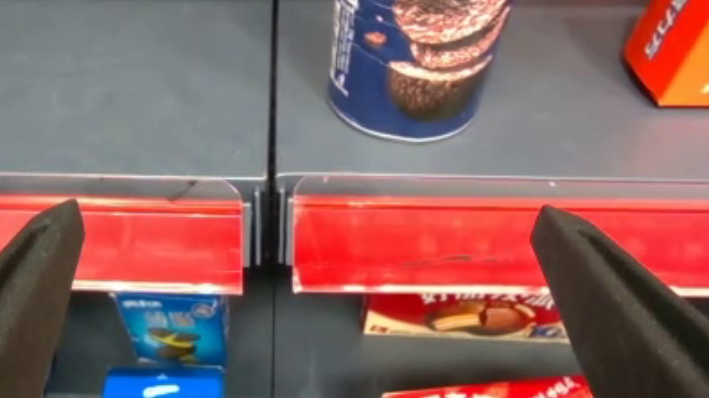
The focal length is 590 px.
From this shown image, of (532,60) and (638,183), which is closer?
(638,183)

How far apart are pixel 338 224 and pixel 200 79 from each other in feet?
0.326

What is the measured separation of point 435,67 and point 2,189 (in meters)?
0.176

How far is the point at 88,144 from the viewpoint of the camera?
235 millimetres

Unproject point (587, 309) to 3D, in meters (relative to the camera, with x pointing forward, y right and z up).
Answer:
(0.108, 0.040, -0.020)

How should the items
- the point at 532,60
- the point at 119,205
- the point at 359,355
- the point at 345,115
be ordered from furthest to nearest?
1. the point at 359,355
2. the point at 532,60
3. the point at 345,115
4. the point at 119,205

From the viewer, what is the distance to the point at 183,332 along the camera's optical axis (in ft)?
1.733

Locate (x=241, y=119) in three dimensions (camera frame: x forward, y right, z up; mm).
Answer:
(253, -49, 35)

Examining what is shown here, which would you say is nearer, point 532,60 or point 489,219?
point 489,219

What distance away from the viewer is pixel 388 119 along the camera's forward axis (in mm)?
245

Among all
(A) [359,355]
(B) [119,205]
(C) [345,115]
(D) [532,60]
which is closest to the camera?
(B) [119,205]

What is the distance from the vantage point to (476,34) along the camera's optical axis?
222mm

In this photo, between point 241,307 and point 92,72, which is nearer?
point 92,72

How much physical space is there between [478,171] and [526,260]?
41 millimetres

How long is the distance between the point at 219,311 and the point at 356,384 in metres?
0.165

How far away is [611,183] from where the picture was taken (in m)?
0.250

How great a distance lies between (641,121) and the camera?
0.906 feet

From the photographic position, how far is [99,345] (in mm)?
570

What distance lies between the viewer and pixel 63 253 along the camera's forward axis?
10.1 centimetres

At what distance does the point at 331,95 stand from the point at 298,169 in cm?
4.3

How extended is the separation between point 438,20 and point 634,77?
0.130 meters

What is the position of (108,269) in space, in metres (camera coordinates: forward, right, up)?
(0.229, -0.101, -0.029)

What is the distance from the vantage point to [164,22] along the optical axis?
298 mm
